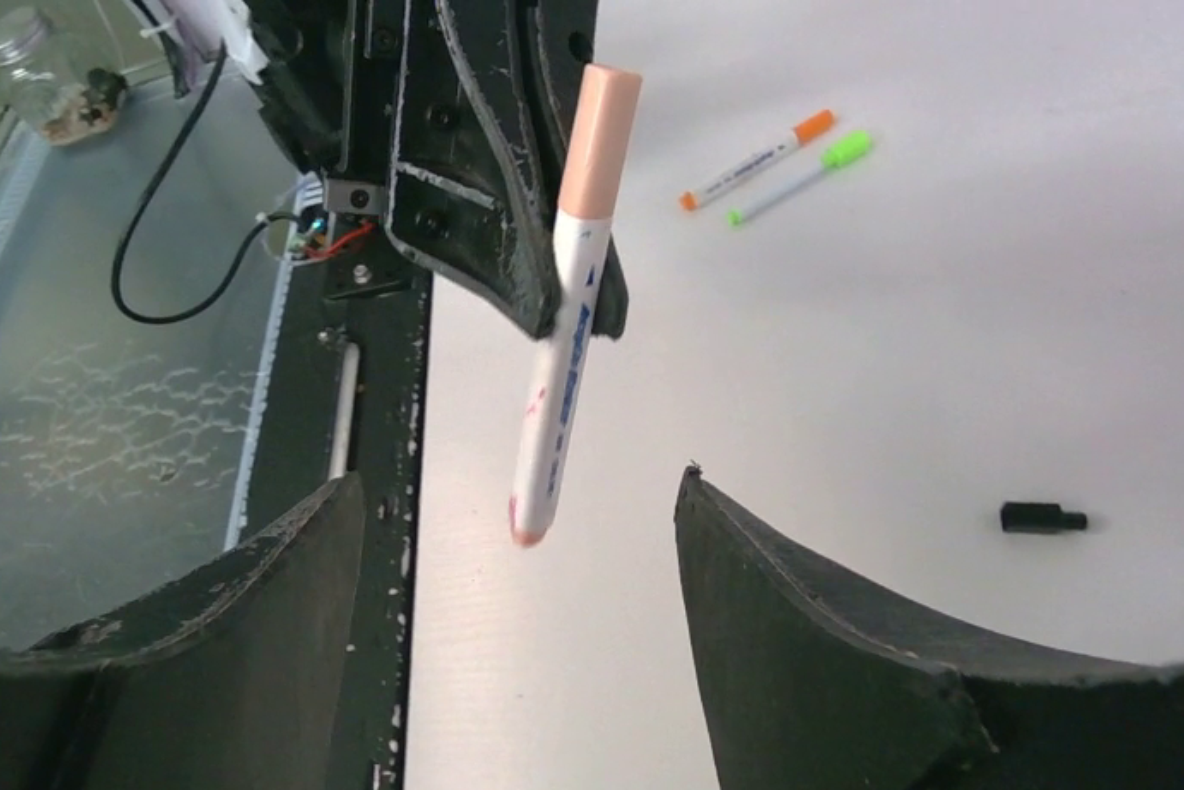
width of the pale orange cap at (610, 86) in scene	1.2 centimetres
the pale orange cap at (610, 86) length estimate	3.0 centimetres
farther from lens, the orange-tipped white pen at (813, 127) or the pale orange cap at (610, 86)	The orange-tipped white pen
